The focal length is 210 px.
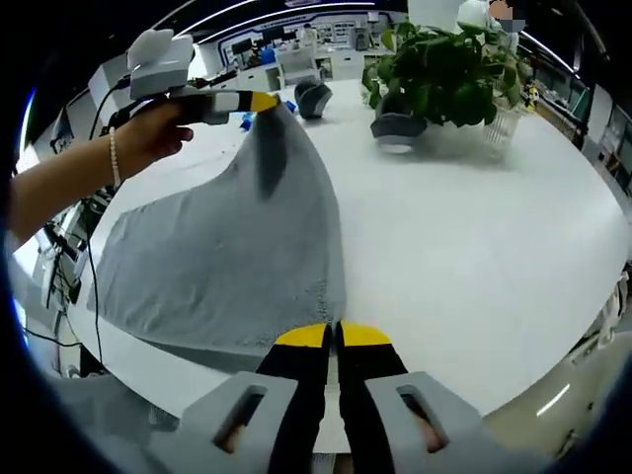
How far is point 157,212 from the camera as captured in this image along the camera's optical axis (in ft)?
1.20

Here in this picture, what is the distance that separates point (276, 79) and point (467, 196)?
284.6 centimetres

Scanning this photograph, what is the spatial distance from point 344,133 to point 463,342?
464mm

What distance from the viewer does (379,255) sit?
0.834ft

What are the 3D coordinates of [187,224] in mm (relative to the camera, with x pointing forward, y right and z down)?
(315, -252, -10)

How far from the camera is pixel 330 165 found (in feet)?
1.24

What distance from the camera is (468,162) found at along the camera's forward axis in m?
0.35

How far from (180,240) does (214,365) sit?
220 mm

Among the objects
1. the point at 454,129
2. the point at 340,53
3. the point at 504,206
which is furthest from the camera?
the point at 340,53

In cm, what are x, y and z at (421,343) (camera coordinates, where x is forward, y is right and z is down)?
(18.2, 9.9, 12.0)

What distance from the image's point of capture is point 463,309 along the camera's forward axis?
0.633ft

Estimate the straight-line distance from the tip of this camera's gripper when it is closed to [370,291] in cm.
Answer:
10.7

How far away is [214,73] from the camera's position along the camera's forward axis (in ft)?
14.17

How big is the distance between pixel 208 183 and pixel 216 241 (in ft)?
0.57

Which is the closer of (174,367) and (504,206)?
(174,367)

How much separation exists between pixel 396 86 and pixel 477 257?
36.0 cm

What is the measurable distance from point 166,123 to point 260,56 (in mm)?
3714

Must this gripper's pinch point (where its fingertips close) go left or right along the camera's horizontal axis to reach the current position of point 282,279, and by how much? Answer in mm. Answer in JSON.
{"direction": "left", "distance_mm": 62}

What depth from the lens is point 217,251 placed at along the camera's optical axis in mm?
274

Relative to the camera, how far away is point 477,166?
13.34 inches

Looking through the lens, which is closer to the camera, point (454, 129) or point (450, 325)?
point (450, 325)

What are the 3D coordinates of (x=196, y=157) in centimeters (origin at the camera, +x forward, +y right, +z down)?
(51.7, -40.0, -22.2)

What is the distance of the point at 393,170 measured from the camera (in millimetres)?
351

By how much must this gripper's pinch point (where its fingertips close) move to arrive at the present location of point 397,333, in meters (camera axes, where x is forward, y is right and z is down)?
(0.066, 0.063, 0.054)

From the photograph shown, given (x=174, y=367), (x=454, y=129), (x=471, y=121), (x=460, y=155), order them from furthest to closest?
(x=454, y=129), (x=460, y=155), (x=471, y=121), (x=174, y=367)

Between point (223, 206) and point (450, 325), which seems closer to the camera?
point (450, 325)

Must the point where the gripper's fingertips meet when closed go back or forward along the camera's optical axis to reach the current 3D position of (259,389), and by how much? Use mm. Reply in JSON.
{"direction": "back", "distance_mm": 75}
